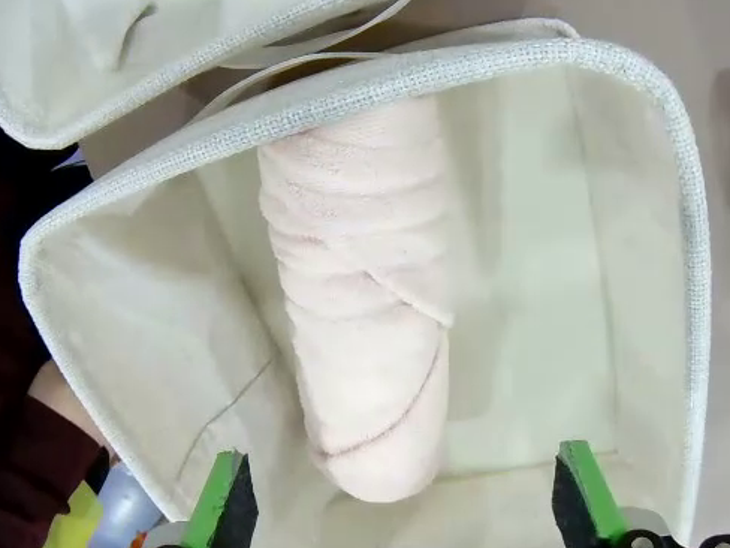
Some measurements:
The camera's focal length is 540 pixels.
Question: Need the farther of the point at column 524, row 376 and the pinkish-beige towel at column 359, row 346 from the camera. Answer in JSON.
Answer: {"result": "point at column 524, row 376"}

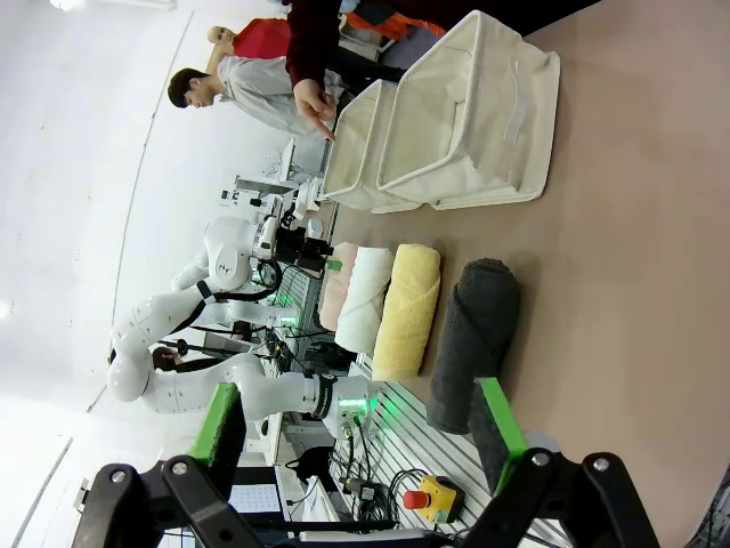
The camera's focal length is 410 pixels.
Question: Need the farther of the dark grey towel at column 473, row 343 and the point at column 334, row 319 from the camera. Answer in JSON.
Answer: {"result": "point at column 334, row 319"}

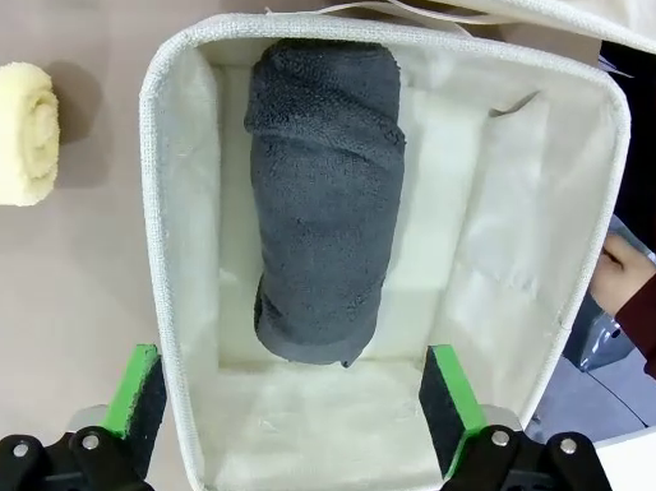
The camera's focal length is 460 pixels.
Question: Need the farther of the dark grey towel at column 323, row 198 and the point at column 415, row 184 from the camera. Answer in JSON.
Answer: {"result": "point at column 415, row 184"}

